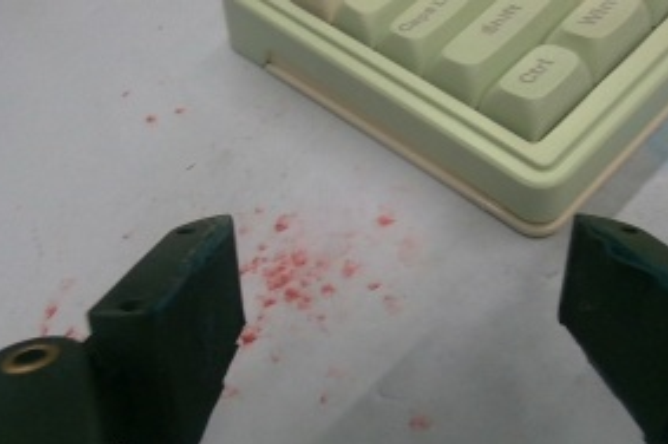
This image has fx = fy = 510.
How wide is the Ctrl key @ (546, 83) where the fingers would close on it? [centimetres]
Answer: 2.2 cm wide.
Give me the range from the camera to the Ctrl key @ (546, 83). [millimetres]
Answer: Approximately 118 mm.
